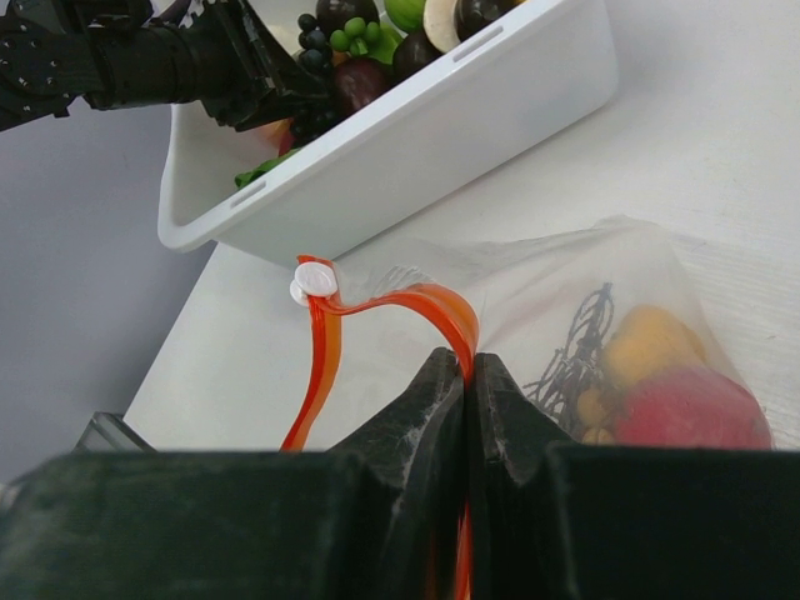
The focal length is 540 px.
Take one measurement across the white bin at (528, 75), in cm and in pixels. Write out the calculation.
Real size: about 40.4 cm
Opposite edges: (161, 209), (617, 72)
Size in the image = sqrt((617 - 161)^2 + (209 - 72)^2) = 476 px
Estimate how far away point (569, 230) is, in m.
0.441
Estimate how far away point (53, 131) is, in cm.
55.4
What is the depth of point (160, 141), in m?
0.630
